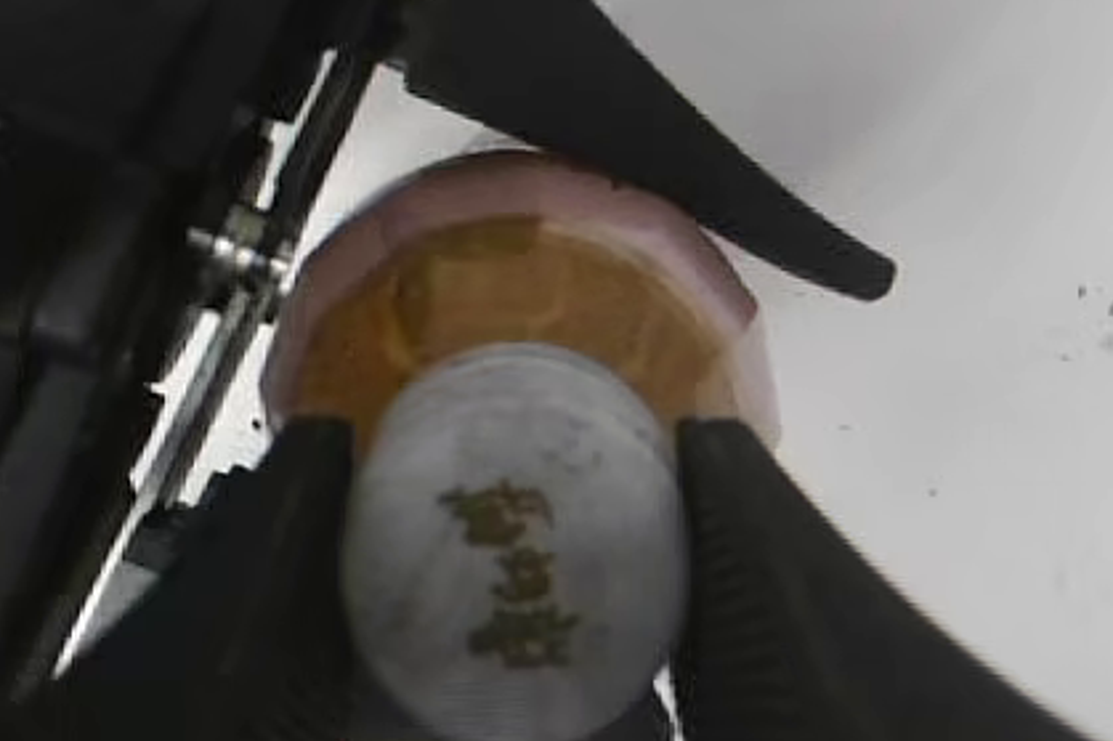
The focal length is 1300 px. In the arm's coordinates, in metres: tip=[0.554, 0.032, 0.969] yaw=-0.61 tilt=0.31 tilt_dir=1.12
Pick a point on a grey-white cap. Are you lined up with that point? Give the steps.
Grey-white cap: pixel (519, 577)
Spot straight below the gripper: (520, 522)
Error right in the image ≈ 0.000 m
Error up in the image ≈ 0.003 m
Image right, in the arm's axes = (cos(yaw), sin(yaw)) = (cos(-0.61), sin(-0.61)) = (0.820, -0.573)
Image up, in the arm's axes = (-sin(yaw), cos(yaw)) = (0.573, 0.820)
Move = error right × image right + error up × image up = 0.000 × (0.820, -0.573) + 0.003 × (0.573, 0.820) = (0.002, 0.002) m
Target = tip + move = (0.554, 0.032) + (0.002, 0.002) = (0.556, 0.034) m
Length of the move = √(0.002² + 0.002²) = 0.003 m
Lined up (within 0.02 m)? 0.003 < 0.02, so yes
